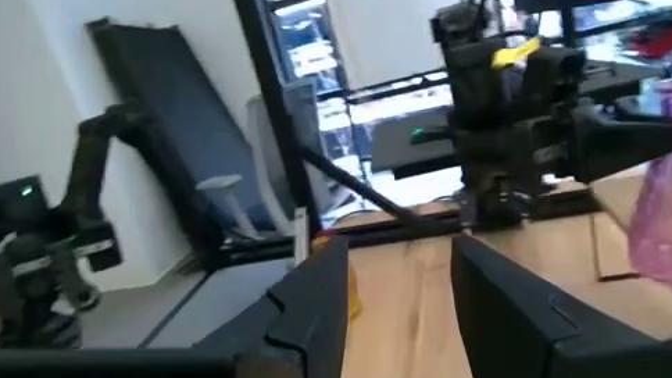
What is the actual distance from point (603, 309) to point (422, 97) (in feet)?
10.298

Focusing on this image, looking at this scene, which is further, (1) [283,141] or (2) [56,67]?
(2) [56,67]

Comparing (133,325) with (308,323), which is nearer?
(308,323)

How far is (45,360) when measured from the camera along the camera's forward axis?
36 mm

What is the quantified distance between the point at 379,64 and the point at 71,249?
10.597 ft

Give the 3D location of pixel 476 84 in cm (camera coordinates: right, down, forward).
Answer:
(13.3, -9.9, 41.4)

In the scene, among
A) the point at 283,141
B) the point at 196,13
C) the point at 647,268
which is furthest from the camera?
the point at 196,13

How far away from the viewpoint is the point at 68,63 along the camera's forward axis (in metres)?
2.906

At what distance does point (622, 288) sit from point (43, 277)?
742 millimetres

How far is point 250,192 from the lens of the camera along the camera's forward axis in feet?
7.593

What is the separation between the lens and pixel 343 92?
3767mm

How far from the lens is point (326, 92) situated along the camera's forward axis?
3.924m

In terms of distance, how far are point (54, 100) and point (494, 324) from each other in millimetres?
3426

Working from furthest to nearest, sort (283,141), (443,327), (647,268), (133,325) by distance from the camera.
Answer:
(133,325) → (283,141) → (443,327) → (647,268)

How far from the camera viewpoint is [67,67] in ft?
9.493

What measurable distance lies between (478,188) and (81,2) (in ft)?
11.090

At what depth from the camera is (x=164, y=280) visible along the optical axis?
135.06 inches

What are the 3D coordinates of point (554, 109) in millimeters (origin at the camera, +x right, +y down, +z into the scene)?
(182, -67, 363)

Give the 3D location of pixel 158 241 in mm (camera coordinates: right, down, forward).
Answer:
(-1339, 394, 3501)

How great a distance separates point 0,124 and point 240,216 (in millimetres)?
1993

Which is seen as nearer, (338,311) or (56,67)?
(338,311)

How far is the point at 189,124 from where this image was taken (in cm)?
341.5

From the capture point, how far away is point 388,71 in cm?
355.0
